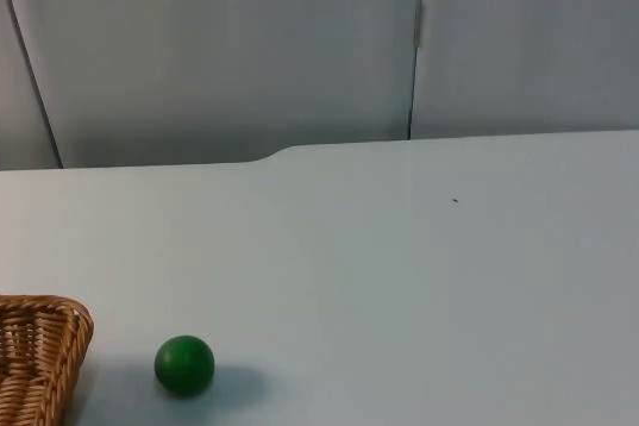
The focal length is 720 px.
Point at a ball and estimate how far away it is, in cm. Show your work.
Pixel: (185, 364)
Endpoints: (184, 336), (184, 398)
Size in pixels = 398 − 336 = 62 px
Physical size ≈ 4.5 cm
Depth = focal length × physical size / size in pixels = 720 × 4.5 / 62 = 52.3 cm
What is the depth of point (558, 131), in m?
0.82
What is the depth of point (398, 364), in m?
0.55
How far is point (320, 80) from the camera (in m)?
0.79
